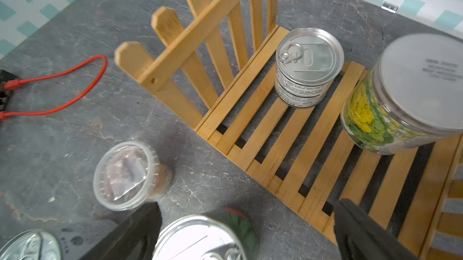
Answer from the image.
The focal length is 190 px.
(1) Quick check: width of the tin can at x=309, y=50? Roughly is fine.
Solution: 0.07 m
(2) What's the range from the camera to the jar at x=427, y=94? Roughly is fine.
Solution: 0.15 m
